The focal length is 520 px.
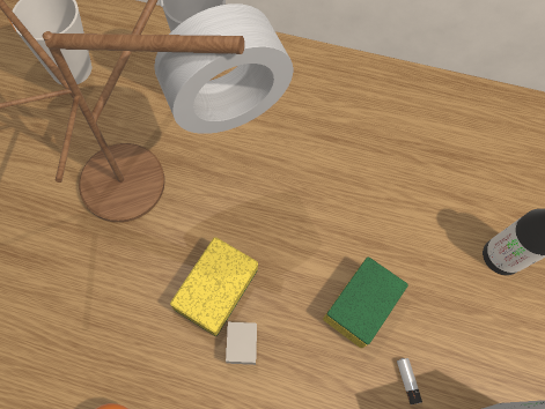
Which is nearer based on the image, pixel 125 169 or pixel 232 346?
pixel 232 346

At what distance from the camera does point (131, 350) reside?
62.5 cm

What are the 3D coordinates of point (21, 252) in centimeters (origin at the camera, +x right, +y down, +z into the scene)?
(-33.2, 6.4, 66.3)

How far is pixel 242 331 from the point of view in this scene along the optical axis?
24.23 inches

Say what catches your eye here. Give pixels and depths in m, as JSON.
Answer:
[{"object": "block", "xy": [241, 343], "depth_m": 0.610}, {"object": "sponge", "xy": [214, 285], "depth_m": 0.625}, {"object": "cup", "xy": [53, 19], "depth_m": 0.675}]

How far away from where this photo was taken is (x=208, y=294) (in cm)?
62.1

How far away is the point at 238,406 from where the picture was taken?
1.996 feet

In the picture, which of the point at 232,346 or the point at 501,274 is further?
the point at 501,274

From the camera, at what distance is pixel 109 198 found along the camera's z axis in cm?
68.5

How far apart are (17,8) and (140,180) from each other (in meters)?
0.265

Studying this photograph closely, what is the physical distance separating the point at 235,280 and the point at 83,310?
0.648ft

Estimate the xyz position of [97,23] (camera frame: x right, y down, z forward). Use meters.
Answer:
(-0.282, -0.293, 0.814)

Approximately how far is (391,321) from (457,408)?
119mm

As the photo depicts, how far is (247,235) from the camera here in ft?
2.263

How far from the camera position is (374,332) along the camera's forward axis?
610 mm

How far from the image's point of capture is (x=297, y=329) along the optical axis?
2.120 feet

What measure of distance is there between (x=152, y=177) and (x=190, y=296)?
181mm
